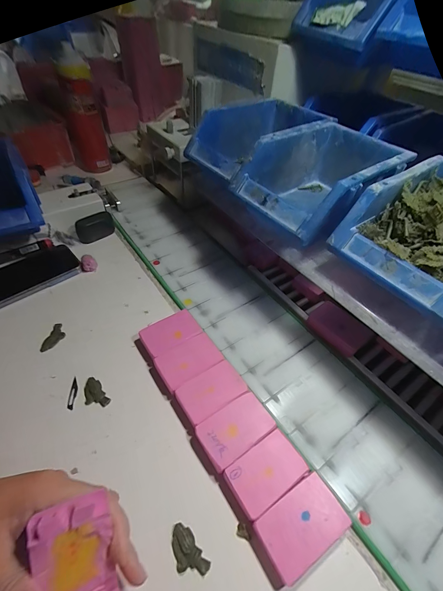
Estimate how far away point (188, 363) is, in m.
0.319
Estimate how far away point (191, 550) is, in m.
0.224
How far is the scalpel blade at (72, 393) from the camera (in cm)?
30.6
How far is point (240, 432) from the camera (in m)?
0.274
